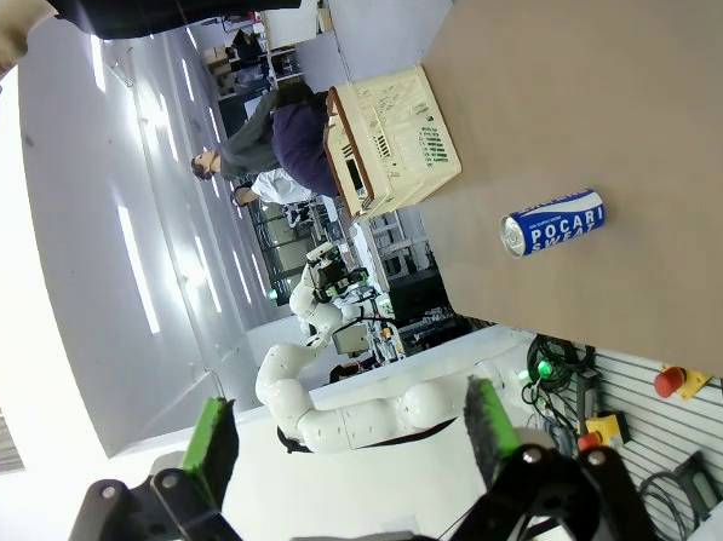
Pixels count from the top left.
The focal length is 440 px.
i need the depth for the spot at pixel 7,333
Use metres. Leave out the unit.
1.764
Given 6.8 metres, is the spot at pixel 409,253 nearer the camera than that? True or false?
True.
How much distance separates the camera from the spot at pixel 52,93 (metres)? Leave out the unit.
2.195
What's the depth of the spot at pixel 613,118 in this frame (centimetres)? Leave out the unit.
41.5
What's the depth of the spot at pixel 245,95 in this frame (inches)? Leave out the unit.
246.3
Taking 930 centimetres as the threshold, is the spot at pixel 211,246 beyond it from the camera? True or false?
False.
